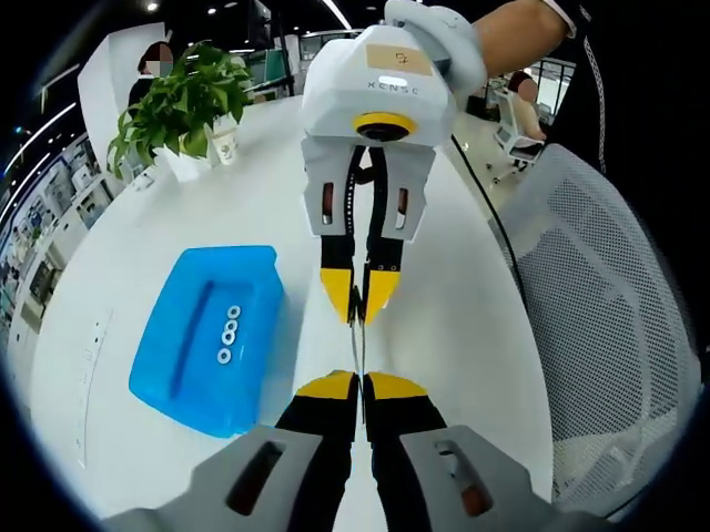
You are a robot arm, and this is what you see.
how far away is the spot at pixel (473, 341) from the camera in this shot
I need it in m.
0.192 metres
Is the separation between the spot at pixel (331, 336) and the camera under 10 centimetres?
no
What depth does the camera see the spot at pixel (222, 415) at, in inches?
5.7 inches
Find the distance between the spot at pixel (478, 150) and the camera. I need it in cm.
239.7 centimetres
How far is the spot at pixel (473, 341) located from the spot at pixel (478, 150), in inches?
118.9 inches
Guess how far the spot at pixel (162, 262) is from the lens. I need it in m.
0.268 metres
